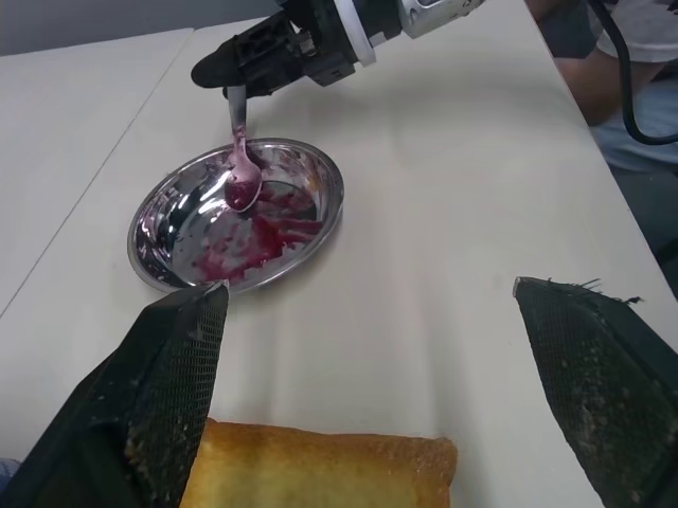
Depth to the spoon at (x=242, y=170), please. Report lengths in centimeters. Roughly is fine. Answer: Close to 29 centimeters.
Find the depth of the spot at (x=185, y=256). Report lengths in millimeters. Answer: Roughly 268 millimeters.
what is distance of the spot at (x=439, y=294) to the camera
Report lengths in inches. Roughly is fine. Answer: It's roughly 9 inches from the lens.
